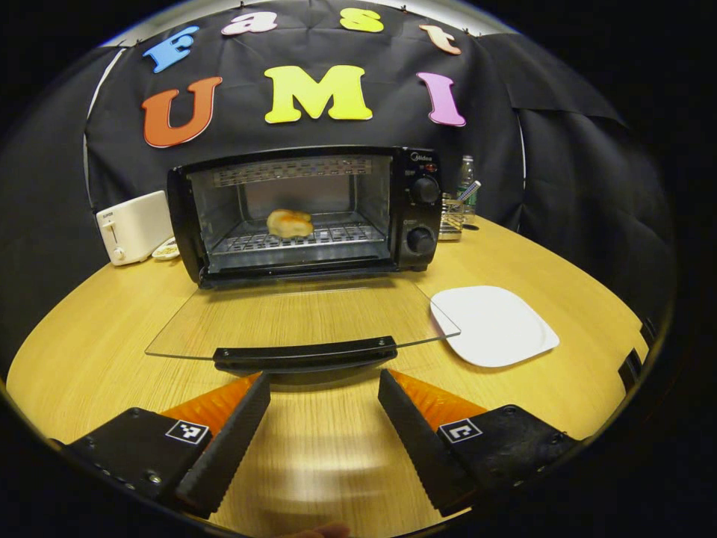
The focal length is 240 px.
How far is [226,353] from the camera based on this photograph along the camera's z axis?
140 millimetres

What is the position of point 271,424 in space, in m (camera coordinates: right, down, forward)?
(-0.054, 0.119, 0.120)

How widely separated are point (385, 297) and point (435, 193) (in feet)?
0.481

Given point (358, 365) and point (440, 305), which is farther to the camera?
point (440, 305)

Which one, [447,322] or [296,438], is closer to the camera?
[296,438]

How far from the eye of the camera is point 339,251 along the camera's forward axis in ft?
0.985

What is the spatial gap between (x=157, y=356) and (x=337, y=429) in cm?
18.6

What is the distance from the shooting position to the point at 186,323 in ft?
0.680

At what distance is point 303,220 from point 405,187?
0.139 m

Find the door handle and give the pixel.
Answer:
[305,353]

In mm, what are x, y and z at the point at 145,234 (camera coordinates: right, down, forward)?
(-450, -91, 353)

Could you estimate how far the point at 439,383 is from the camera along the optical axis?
0.157 metres

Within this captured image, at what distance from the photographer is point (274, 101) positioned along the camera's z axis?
0.497 meters

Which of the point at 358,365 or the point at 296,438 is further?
the point at 358,365

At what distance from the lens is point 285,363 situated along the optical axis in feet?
0.474

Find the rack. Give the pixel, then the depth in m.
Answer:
(300,239), 0.307 m

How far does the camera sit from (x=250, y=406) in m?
0.094

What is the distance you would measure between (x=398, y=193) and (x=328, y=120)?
50.9 centimetres

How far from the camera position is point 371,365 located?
0.516ft

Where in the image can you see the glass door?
(300, 317)
